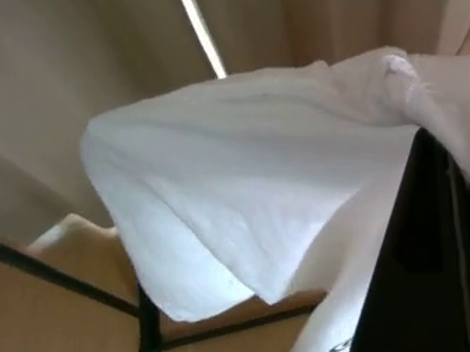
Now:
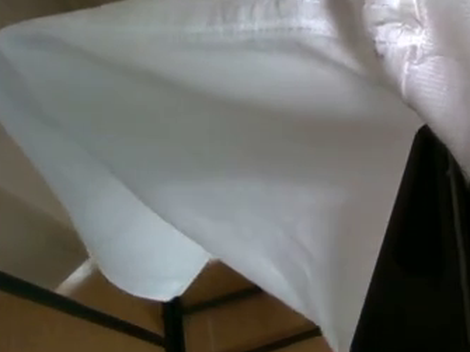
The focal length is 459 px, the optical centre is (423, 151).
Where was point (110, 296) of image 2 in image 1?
[85, 261]
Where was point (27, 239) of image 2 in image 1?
[2, 198]
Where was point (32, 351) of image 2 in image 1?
[1, 312]
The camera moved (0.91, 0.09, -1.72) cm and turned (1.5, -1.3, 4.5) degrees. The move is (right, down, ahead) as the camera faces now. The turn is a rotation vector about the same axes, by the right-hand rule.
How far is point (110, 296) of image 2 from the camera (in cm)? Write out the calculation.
Same point in image 1: (85, 261)
Lens distortion: small
With the camera's turn undone = (85, 261) rotated by (-1.5, 1.3, -4.5) degrees = (108, 298)
Disparity in x = 108 - 110 = -2 px, too small to triangulate
Depth by eye: about 127.8 cm
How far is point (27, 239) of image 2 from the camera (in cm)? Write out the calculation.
Same point in image 1: (2, 198)
Lens distortion: small
With the camera's turn undone = (2, 198) rotated by (-1.5, 1.3, -4.5) degrees = (25, 241)
Disparity in x = 25 - 27 = -2 px, too small to triangulate
Depth by eye: about 111.0 cm
